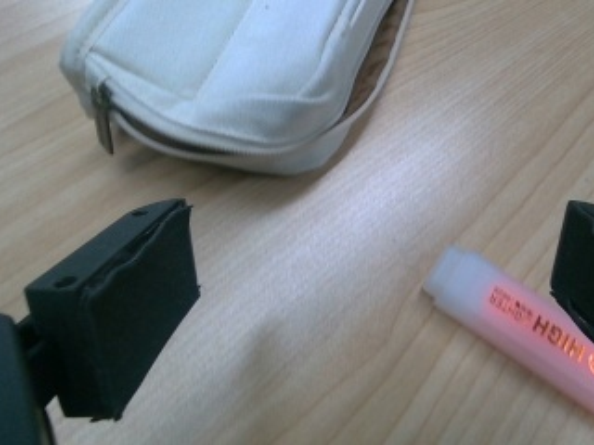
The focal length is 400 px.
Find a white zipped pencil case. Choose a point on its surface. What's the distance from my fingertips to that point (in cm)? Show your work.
Where the fingertips would meet: pixel (385, 229), depth ≈ 11.2 cm
White zipped pencil case: pixel (234, 75), depth ≈ 14.9 cm
Ahead = object depth − fingertip depth = 14.9 − 11.2 = 3.7 cm
Right of the fingertips ≈ -5.2 cm
Down from the fingertips ≈ -5.7 cm
Total distance = √(ahead² + right² + down²) = √(3.7² + (-5.2)² + (-5.7)²) = 8.6 cm
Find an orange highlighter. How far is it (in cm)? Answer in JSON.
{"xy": [529, 338], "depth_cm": 14.1}
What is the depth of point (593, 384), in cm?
13.4
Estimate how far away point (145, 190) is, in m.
0.17
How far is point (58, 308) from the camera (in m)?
0.06
